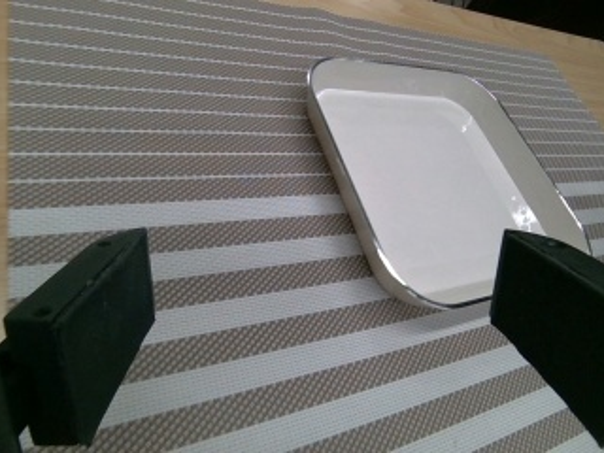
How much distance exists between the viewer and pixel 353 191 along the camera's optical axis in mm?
190

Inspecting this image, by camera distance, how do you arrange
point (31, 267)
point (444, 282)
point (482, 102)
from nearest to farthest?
point (31, 267), point (444, 282), point (482, 102)

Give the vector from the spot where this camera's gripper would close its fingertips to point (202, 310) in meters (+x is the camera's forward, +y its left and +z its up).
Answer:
(0.039, 0.043, -0.024)

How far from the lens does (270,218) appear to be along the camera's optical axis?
186 mm

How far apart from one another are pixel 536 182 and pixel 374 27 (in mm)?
162

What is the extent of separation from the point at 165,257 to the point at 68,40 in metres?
0.12

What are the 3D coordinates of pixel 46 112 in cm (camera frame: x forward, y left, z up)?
(16.7, 10.8, 4.8)

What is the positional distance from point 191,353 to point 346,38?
9.40 inches

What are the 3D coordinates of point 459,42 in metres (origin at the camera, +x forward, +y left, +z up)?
(0.356, -0.135, 0.158)

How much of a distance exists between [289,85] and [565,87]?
11.97 inches

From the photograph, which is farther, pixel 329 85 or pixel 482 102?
pixel 482 102

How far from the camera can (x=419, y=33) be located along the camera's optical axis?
13.20 inches

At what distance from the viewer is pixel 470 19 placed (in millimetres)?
389

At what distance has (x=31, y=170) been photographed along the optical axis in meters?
0.15

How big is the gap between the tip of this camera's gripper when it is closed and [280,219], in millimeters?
76

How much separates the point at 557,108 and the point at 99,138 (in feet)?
1.22

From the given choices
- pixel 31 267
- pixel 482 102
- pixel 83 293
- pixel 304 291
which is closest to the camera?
pixel 83 293

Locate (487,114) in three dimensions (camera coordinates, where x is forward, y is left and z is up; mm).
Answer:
(286, -128, 77)

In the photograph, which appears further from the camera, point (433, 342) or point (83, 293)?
point (433, 342)

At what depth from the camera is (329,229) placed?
0.20 m

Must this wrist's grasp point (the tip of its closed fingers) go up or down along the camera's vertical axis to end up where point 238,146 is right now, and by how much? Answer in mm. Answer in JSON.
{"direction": "up", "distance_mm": 47}

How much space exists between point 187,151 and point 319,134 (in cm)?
7.0

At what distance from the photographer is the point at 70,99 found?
0.575 ft

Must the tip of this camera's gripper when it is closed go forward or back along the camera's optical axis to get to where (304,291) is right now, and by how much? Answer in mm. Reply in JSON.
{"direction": "forward", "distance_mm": 60}

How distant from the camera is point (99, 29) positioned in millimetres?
202

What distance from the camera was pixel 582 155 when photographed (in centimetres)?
33.9
